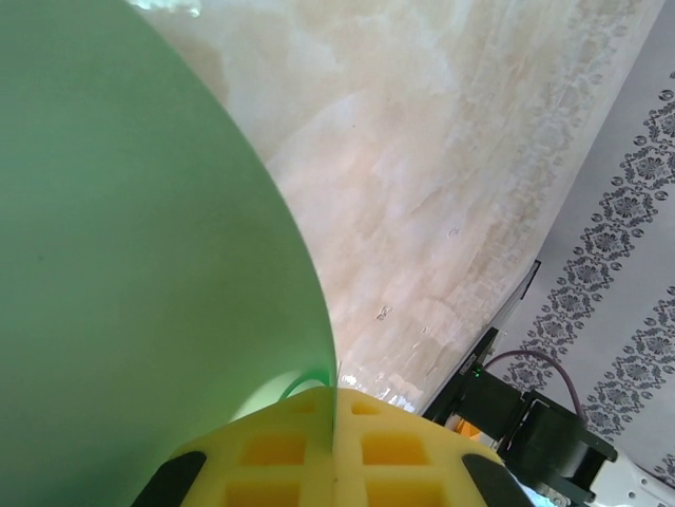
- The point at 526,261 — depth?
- 513 millimetres
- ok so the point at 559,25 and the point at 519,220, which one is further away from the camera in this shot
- the point at 519,220
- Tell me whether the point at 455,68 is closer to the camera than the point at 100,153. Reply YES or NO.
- NO
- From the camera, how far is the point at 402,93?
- 100 millimetres
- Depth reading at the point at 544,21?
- 159 millimetres
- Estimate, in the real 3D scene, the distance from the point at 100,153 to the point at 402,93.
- 73 millimetres
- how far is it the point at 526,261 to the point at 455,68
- 452 millimetres
